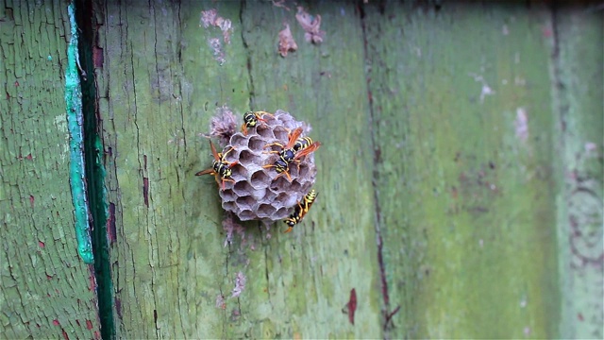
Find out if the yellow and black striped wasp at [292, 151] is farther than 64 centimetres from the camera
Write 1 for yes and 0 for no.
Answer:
0
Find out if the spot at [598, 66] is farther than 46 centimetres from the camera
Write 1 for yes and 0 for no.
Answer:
0
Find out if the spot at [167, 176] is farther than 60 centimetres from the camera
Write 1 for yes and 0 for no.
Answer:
0
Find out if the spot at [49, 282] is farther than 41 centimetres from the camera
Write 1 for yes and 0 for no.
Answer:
0
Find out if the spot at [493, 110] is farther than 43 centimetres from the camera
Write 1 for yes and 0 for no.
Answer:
0
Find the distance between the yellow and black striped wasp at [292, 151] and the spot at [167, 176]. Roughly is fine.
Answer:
About 4 centimetres
